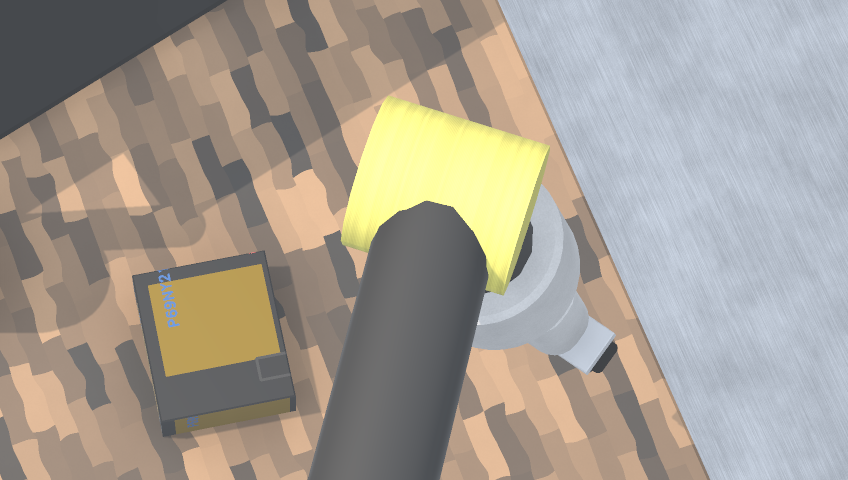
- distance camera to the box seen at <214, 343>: 5.3 feet
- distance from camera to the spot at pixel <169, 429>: 5.3 feet
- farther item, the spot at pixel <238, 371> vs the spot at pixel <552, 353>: the spot at pixel <238, 371>
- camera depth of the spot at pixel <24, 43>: 5.6 feet
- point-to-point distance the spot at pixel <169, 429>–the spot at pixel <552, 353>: 1.0 feet
